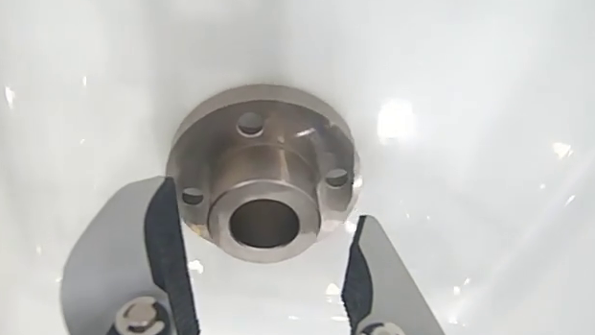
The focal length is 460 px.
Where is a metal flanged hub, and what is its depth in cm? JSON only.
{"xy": [265, 167], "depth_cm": 12.3}
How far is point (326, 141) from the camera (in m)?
0.13
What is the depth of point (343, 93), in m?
0.12
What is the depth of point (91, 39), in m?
0.11
